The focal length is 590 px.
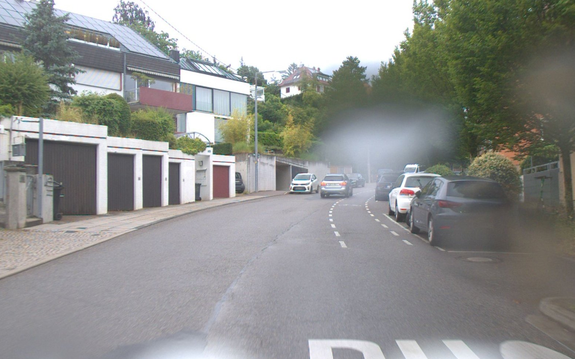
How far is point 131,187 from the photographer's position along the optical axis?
2375 cm

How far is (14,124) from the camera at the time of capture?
59.4ft

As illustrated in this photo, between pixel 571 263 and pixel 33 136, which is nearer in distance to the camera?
pixel 571 263

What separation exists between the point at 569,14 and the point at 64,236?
11.5 m

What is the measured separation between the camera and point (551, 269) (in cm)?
956

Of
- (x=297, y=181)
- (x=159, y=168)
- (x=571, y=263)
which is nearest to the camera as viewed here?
(x=571, y=263)

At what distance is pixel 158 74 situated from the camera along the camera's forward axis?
142 feet

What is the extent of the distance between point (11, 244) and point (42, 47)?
77.4 ft

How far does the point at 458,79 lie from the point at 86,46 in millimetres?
31523

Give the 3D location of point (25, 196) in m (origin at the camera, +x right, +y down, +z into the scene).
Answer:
(-6.26, 0.38, 14.52)

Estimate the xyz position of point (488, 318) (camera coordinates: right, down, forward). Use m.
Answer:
(2.16, 1.42, 6.31)

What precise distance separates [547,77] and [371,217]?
29.6 feet

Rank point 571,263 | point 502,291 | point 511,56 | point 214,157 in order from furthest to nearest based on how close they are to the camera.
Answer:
point 214,157 → point 511,56 → point 571,263 → point 502,291

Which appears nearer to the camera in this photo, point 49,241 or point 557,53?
point 557,53

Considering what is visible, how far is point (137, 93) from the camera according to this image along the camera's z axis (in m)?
42.4

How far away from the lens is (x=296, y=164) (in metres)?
56.6

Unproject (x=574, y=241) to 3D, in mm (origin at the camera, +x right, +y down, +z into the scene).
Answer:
(5788, 1197, 11775)

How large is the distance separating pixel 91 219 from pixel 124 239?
573 centimetres

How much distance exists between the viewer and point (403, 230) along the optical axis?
15795mm

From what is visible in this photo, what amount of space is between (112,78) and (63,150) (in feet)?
74.8

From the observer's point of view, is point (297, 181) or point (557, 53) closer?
point (557, 53)

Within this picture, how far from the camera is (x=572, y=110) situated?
1209cm

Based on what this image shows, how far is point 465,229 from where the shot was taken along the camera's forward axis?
11781 mm
